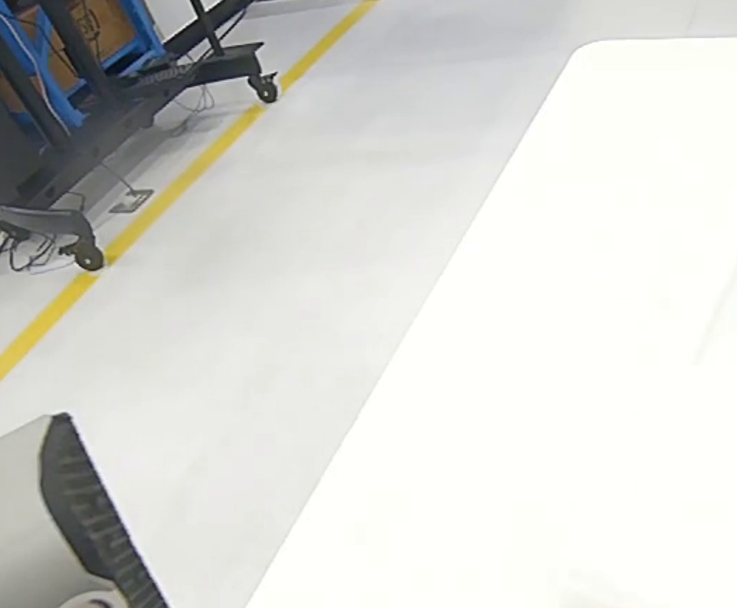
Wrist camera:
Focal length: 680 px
[request] The spot at pixel column 102, row 76 vs the spot at pixel column 531, row 429, which is nearer the lens?
[reply] spot at pixel column 531, row 429
[request] Seen from the camera, which is farther off, the spot at pixel column 661, row 23 or the spot at pixel column 455, row 445?
[reply] spot at pixel column 661, row 23
[request] Which of the two, the spot at pixel column 330, row 153 or the spot at pixel column 362, row 282, is further from the camera?
[reply] spot at pixel column 330, row 153
